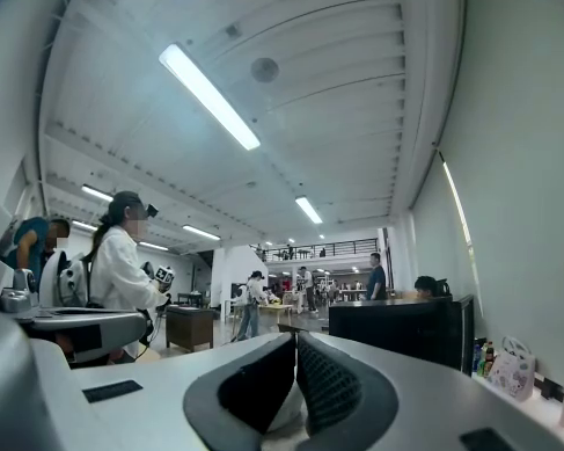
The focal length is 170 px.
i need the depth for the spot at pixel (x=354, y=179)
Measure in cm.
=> 297.6 cm
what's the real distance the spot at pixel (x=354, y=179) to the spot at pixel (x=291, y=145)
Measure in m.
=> 1.350 m
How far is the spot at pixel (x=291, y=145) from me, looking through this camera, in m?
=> 2.380 m
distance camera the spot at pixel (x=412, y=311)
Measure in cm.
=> 44.4 cm
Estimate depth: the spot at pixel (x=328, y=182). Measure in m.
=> 3.124 m
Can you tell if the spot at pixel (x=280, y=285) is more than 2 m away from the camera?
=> yes
